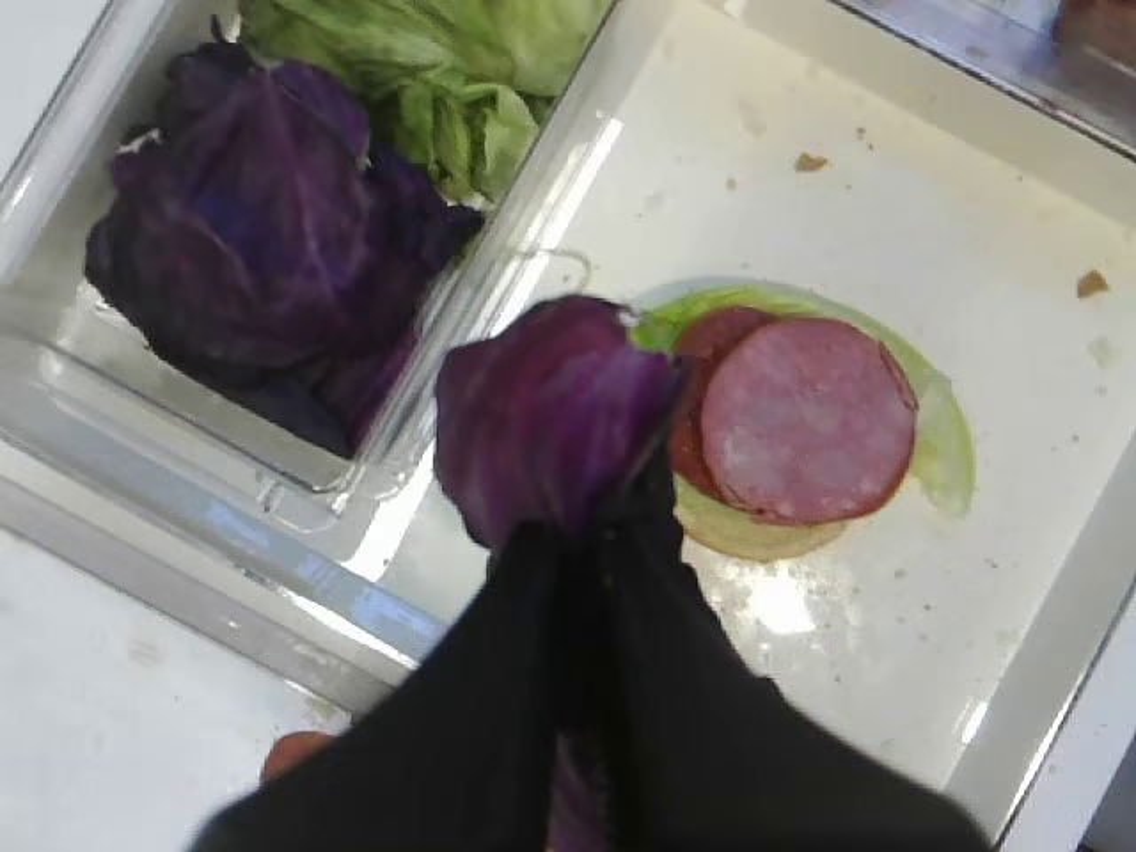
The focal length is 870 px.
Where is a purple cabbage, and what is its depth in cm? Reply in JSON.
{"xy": [270, 252], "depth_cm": 26.5}
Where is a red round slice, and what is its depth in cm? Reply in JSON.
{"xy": [810, 407], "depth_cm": 25.8}
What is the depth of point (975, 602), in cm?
29.6
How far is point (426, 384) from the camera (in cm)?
29.8
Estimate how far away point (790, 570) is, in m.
0.30
